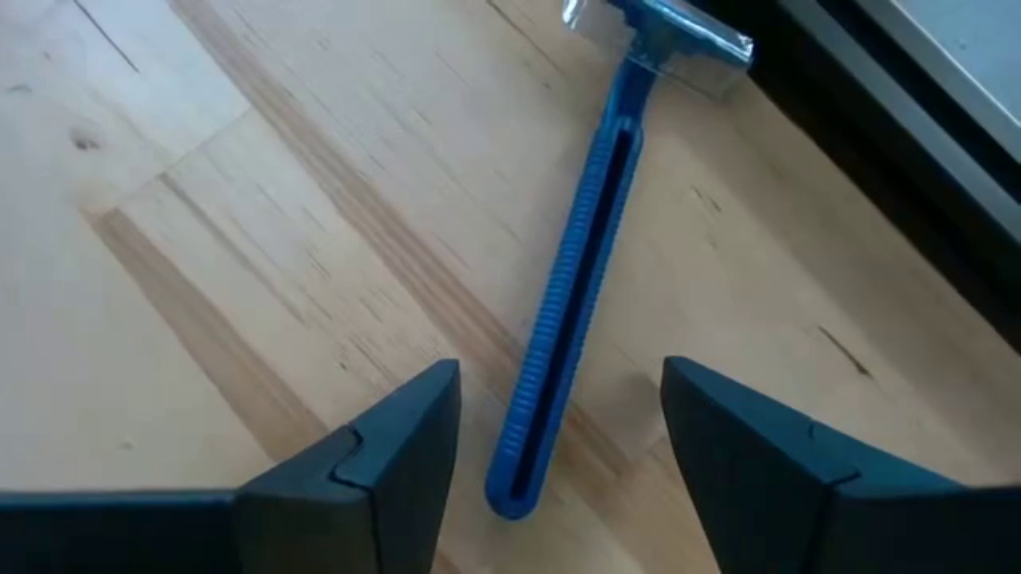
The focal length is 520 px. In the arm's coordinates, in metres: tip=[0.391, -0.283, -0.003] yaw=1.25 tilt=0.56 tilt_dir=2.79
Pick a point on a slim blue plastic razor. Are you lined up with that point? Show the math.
Slim blue plastic razor: pixel (578, 303)
Going straight down, the gripper lands at: (570, 373)
Offset right in the picture ≈ 0.002 m
Offset up in the picture ≈ 0.014 m
Picture right, in the arm's axes = (cos(yaw), sin(yaw)) = (cos(1.25), sin(1.25)) = (0.315, 0.949)
Picture up, in the arm's axes = (-sin(yaw), cos(yaw)) = (-0.949, 0.315)
Move = offset right × picture right + offset up × picture up = 0.002 × (0.315, 0.949) + 0.014 × (-0.949, 0.315) = (-0.013, 0.006) m
New position = tip + move = (0.391, -0.283) + (-0.013, 0.006) = (0.378, -0.277) m
Length of the move = √((-0.013)² + 0.006²) = 0.014 m
Lined up (within 0.02 m)? 0.014 < 0.02, so yes
